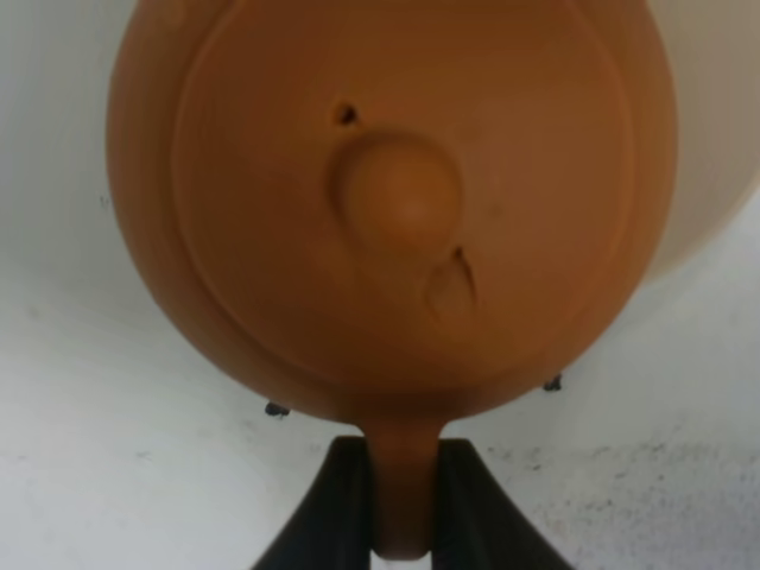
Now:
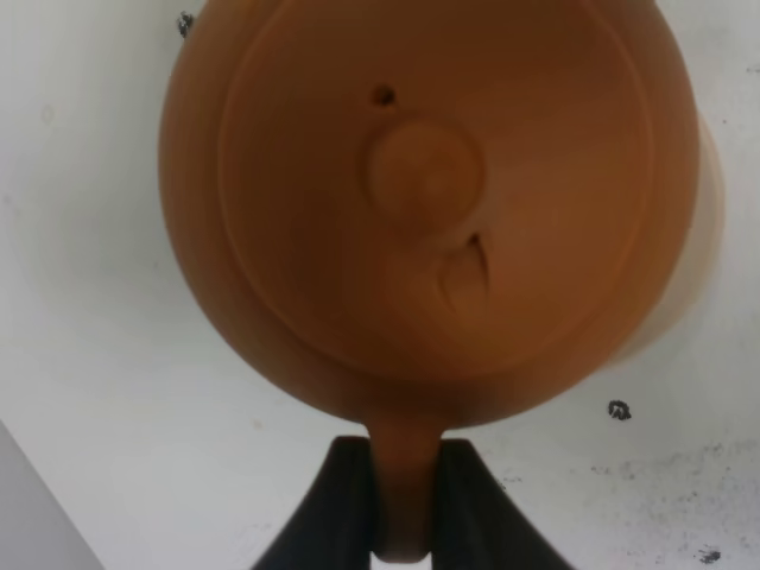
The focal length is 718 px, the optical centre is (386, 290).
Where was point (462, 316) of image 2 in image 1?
moved
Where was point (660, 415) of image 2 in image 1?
[600, 392]
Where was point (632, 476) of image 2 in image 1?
[537, 467]
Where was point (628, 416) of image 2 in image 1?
[557, 388]
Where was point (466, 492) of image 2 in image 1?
on the gripper
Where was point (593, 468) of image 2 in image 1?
[490, 448]
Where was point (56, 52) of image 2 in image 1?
out of view
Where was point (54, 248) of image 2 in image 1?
out of view
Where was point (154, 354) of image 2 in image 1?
out of view
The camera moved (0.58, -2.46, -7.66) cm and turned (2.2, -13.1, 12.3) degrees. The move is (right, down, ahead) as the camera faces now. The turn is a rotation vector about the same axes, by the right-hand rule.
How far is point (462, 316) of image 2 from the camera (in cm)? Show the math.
In image 1: it moved, so can't triangulate
Depth: about 9.0 cm
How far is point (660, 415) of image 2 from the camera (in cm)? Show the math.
In image 1: (600, 392)
Lens distortion: small
With the camera's turn undone = (600, 392) rotated by (-2.2, 13.1, -12.3) degrees = (819, 360)
Parallax in x = 819 - 660 = 159 px
Pixels from centre = 819 - 386 = 433 px
Depth = (focal length * move right - pixels from centre * move ahead) / parallax = (718 * 0.58 - 433 * (-7.66)) / 159 = (416.44 - (-3316.78)) / 159 = 3733.22 / 159 = 23.5 cm
